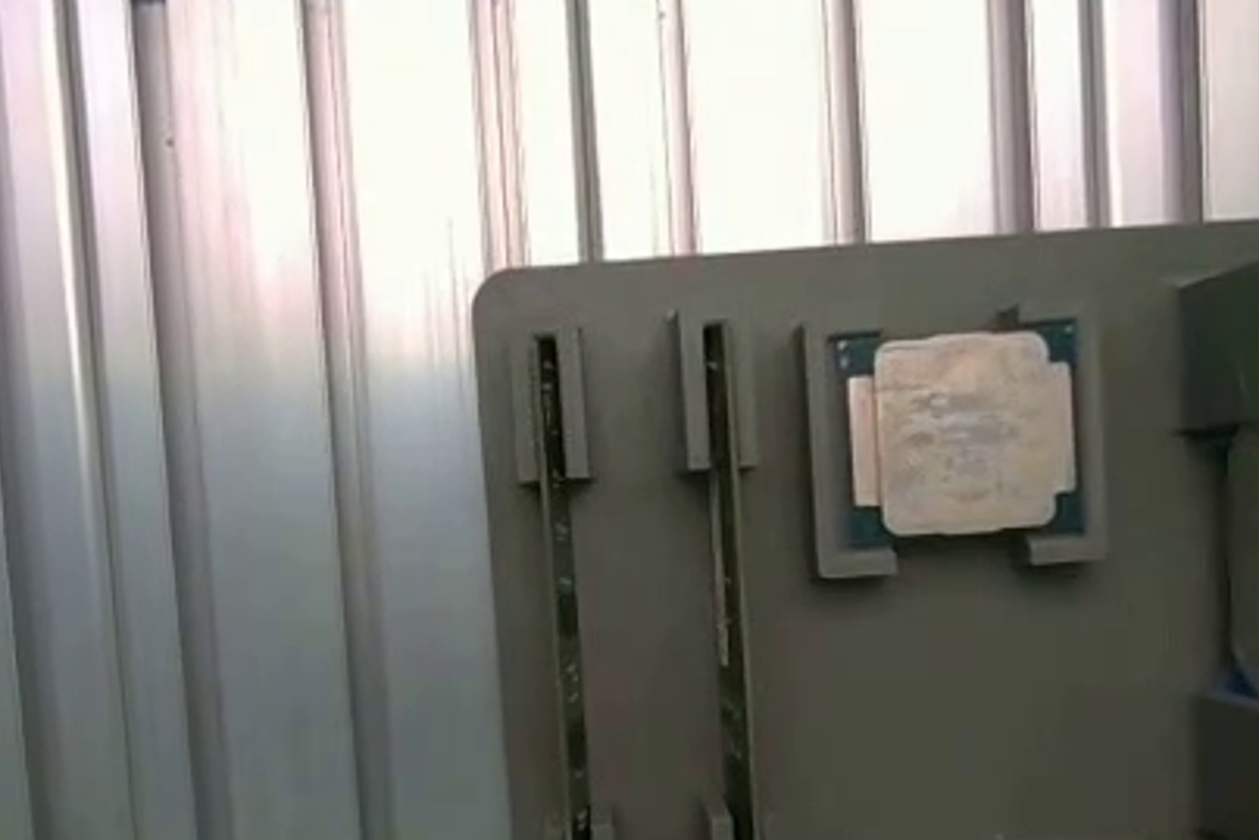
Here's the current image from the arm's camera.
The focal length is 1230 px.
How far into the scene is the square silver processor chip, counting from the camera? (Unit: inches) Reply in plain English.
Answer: Seen from the camera, the square silver processor chip lies at a depth of 10.6 inches.
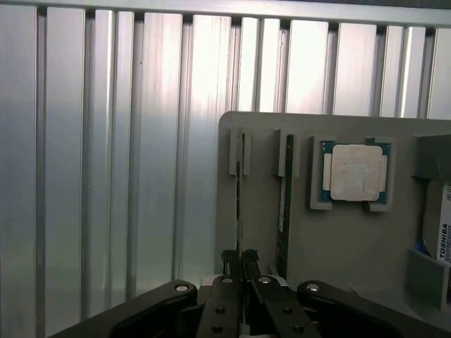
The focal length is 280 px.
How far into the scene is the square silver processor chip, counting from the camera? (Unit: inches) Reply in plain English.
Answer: Seen from the camera, the square silver processor chip lies at a depth of 8.4 inches.
